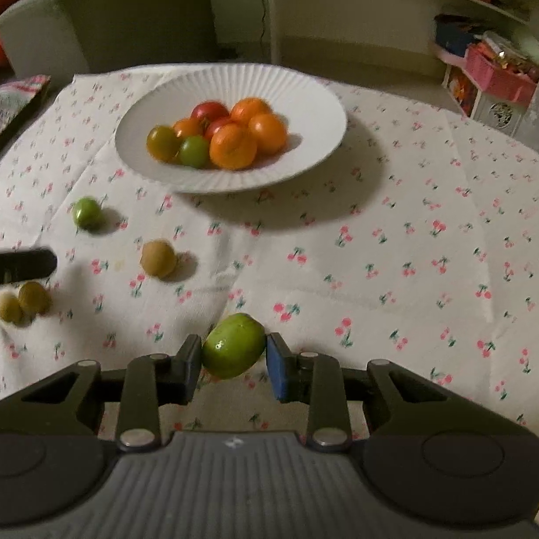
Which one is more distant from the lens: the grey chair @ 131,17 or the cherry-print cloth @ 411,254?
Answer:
The more distant is the grey chair.
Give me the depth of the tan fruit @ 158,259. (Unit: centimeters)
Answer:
It's 22.1 centimeters away.
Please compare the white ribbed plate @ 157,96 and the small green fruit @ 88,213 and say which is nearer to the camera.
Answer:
Going with the small green fruit.
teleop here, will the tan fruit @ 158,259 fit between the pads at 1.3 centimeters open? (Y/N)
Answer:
N
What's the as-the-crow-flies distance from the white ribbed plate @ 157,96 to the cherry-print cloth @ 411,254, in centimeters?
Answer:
Looks like 29.1 centimeters.
